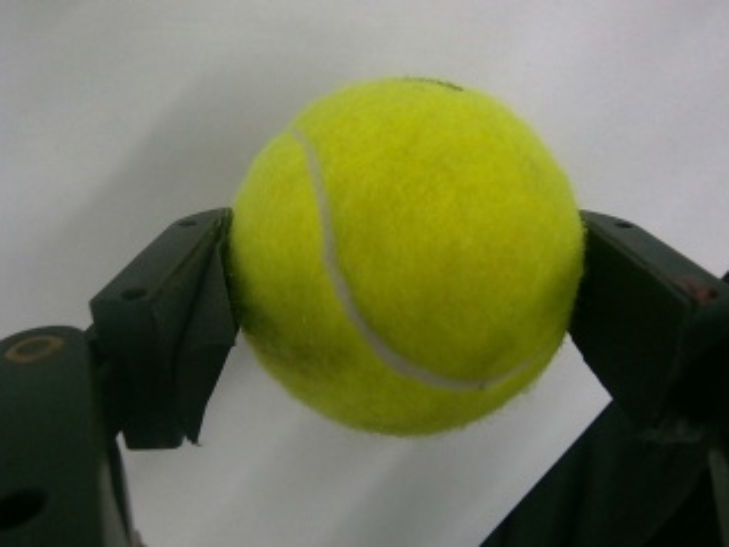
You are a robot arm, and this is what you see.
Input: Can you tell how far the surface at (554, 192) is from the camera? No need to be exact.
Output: 7 cm
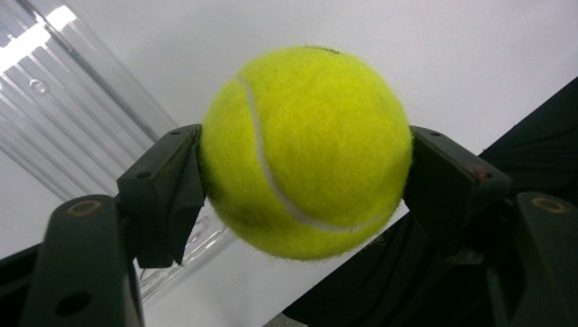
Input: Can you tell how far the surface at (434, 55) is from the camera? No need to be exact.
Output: 24 cm
